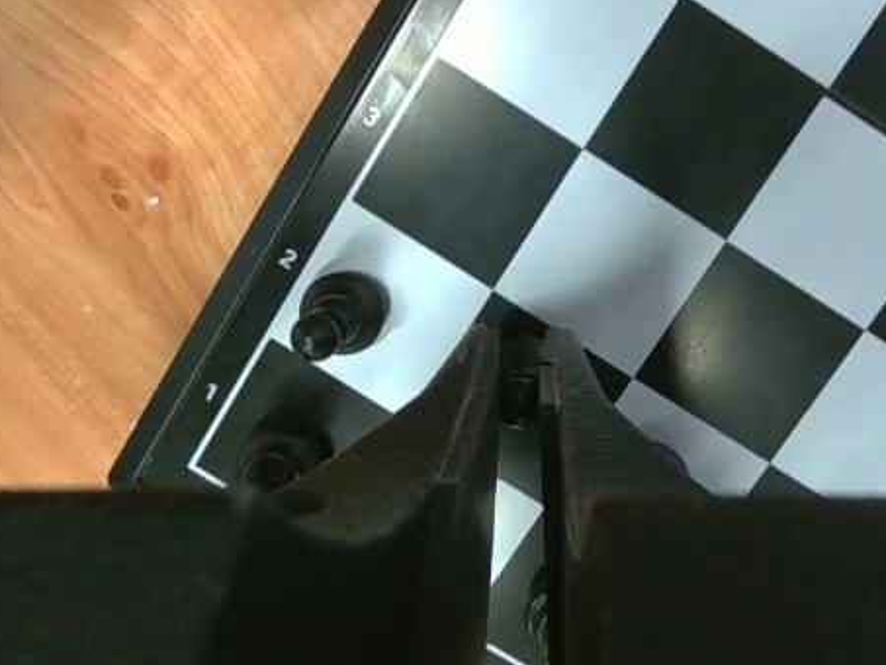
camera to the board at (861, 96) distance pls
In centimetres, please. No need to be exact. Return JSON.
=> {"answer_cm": 15}
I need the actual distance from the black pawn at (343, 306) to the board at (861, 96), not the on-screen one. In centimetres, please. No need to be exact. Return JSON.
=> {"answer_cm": 10}
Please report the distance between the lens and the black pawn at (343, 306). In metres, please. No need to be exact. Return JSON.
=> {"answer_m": 0.16}
